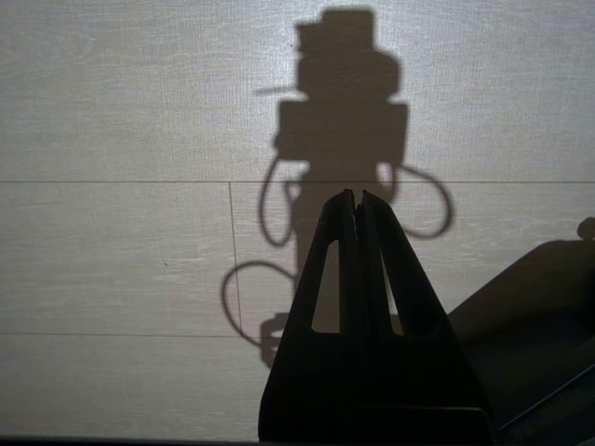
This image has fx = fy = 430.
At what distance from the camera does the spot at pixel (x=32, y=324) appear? The depth is 53.8 cm.
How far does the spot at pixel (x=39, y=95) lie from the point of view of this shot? 43.9 cm from the camera.
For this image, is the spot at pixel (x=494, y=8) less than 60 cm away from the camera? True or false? True
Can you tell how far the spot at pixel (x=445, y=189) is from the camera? The spot at pixel (x=445, y=189) sits about 44.3 cm away.
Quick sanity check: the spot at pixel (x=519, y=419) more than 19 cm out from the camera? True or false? True
